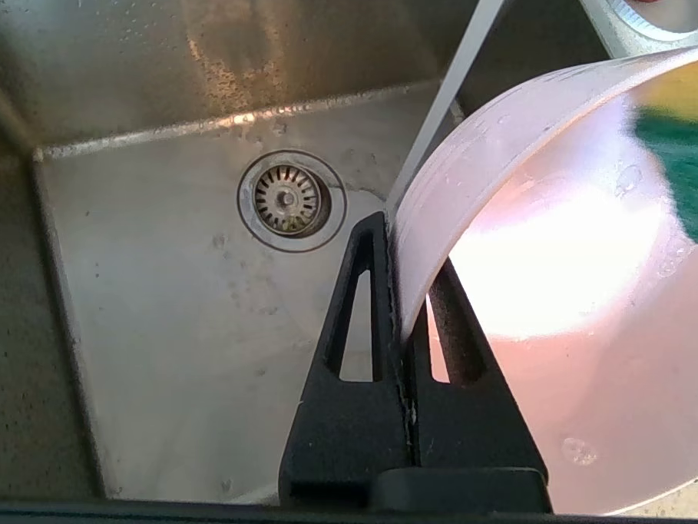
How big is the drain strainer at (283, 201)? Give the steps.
True span: about 11.5 cm
Opposite edges: (237, 201), (345, 201)
Span in the image = 345 - 237 = 108 px
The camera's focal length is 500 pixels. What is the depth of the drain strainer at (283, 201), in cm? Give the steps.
Depth = focal length * true span / span in the image = 500 * 11.5 / 108 = 53.2 cm
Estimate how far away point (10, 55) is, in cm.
37.2
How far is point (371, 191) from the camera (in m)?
0.557
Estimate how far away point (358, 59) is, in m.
0.520
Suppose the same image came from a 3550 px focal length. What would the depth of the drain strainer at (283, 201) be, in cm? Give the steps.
Depth = focal length * true span / span in the image = 3550 * 11.5 / 108 = 378.0 cm
